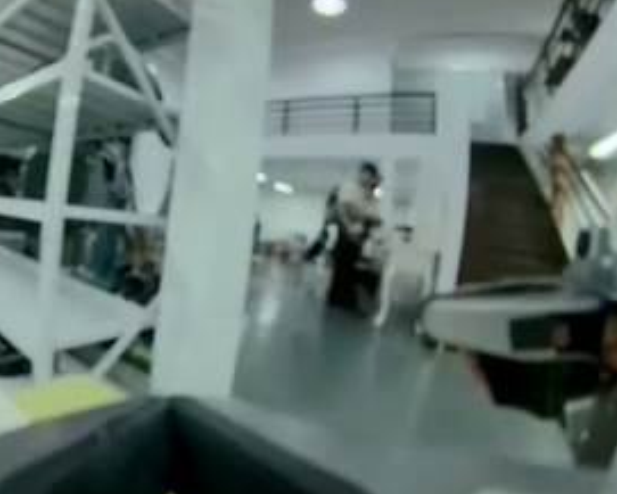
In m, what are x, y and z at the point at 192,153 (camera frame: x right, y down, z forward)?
(-0.375, -0.319, 1.086)

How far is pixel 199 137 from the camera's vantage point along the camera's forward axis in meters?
1.079

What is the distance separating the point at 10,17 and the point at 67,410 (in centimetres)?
155.8

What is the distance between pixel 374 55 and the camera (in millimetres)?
6817

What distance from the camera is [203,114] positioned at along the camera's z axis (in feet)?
3.527

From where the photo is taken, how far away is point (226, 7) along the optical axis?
1.050 metres

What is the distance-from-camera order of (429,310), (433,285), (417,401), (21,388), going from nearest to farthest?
1. (429,310)
2. (21,388)
3. (417,401)
4. (433,285)

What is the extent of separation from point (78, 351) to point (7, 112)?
1.282 m

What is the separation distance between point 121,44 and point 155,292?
3.952 ft

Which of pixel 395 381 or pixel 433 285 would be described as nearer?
pixel 395 381

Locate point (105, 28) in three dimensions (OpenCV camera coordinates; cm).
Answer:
(-78.0, -95.5, 111.1)

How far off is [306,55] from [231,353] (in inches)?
289.26

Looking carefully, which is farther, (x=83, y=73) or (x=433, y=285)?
(x=433, y=285)

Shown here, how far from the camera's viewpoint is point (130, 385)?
1.340m

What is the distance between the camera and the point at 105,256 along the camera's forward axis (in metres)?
3.381

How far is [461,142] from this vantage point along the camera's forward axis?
2928 mm

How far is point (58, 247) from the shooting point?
727mm

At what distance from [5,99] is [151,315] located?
0.984 m

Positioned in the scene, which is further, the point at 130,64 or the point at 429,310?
the point at 130,64

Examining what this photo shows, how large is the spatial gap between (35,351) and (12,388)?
0.644 meters

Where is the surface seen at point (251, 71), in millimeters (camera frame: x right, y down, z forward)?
(-169, -633, 1156)

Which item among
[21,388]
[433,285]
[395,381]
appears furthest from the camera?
[433,285]

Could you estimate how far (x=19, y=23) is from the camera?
0.944m
